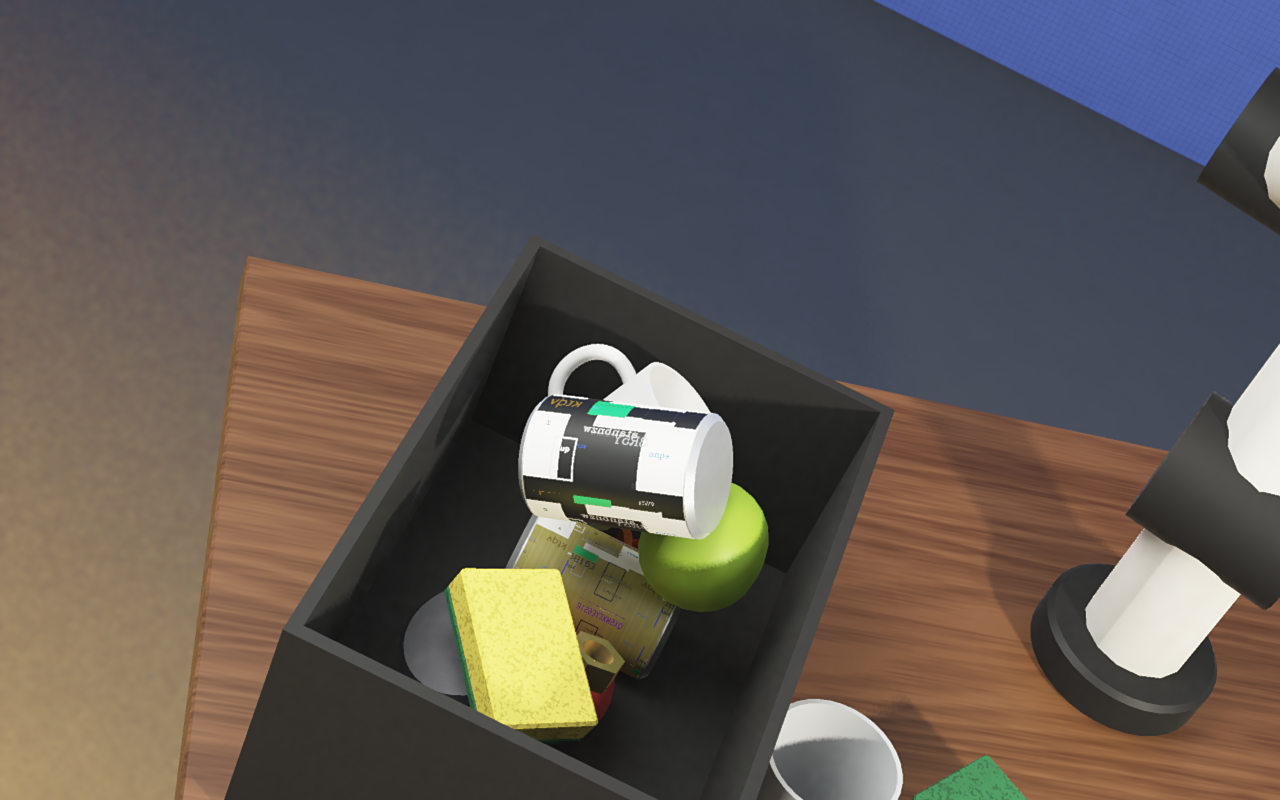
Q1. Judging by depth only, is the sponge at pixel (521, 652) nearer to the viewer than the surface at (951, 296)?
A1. Yep.

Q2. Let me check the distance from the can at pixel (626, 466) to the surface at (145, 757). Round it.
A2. 1.1 meters.

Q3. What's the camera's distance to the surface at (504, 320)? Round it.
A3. 1.4 meters.

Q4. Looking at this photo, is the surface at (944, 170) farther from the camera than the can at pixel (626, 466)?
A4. Yep.

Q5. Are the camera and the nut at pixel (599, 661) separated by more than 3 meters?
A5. Nope.

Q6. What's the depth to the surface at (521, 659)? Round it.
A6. 1.2 meters.

